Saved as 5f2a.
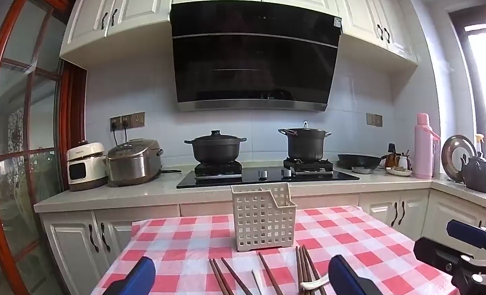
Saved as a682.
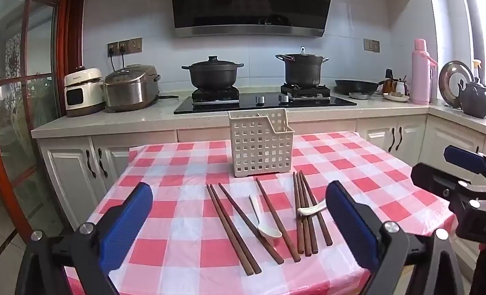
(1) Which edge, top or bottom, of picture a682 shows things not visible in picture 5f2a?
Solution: Bottom
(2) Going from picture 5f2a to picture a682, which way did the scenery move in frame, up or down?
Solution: Up
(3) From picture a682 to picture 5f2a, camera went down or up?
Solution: Up
